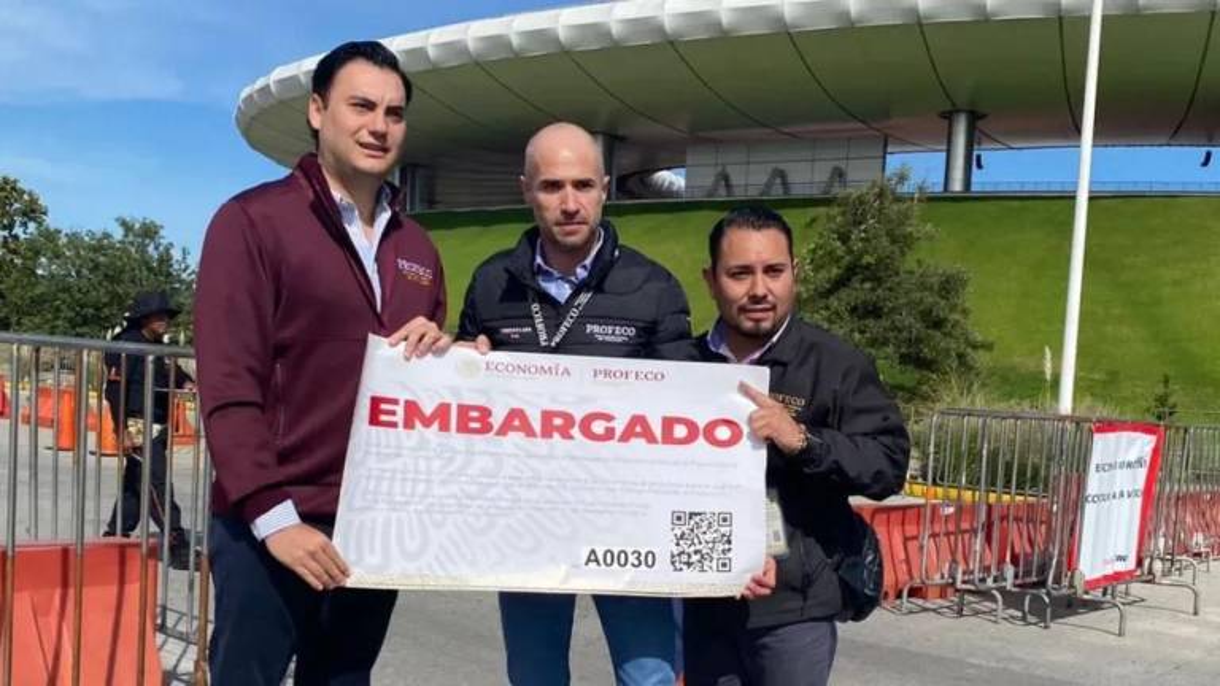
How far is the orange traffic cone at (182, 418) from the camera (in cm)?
545.3
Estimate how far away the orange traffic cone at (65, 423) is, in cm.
473.6
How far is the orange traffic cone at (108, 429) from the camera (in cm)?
601.2
